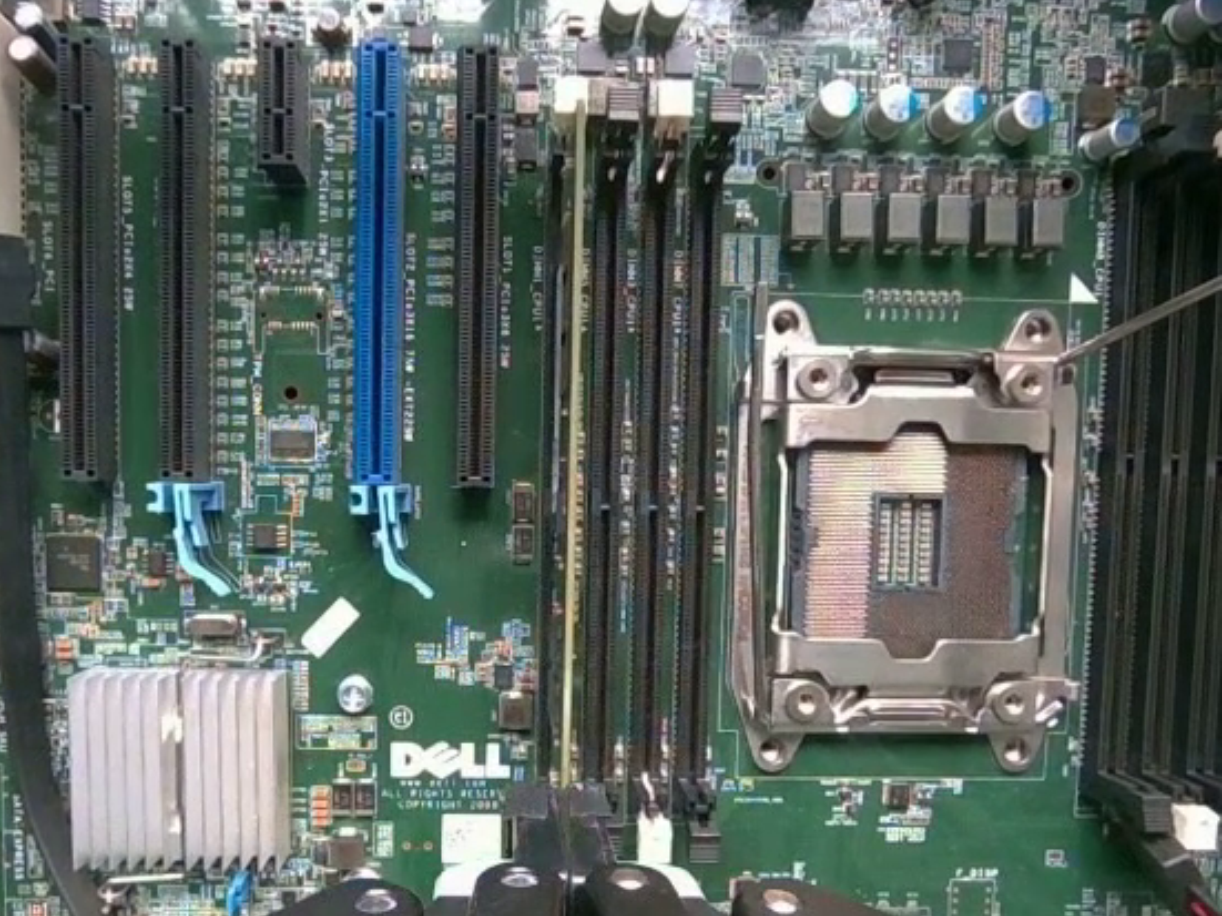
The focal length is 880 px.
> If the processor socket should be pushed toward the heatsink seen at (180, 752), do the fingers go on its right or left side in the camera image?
Right
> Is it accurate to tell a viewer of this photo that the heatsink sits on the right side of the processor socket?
No
